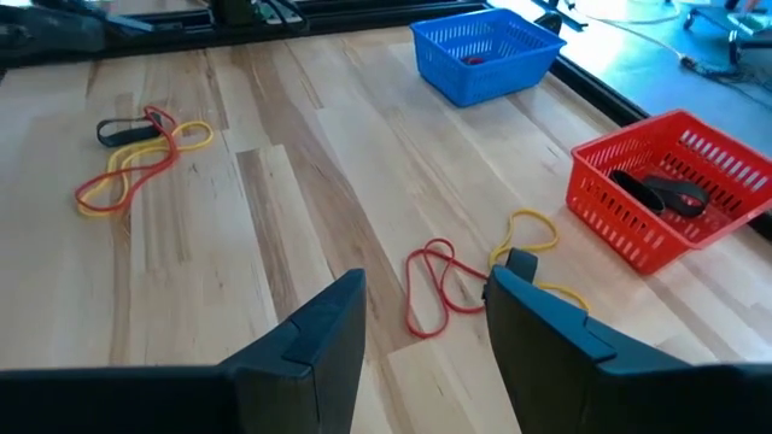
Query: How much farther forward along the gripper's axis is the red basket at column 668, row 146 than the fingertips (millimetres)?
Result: Close to 280 mm.
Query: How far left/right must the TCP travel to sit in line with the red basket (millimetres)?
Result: It comes to 255 mm to the right.
